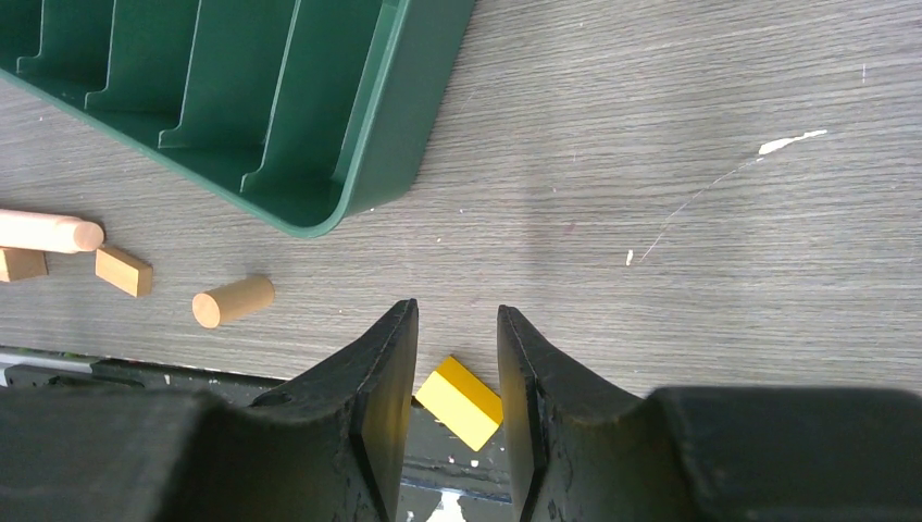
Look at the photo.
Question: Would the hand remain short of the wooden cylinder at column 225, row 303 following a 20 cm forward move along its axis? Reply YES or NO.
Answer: NO

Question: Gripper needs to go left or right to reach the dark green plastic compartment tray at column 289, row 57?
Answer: left

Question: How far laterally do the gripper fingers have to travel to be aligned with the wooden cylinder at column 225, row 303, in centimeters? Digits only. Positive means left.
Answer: 15.3

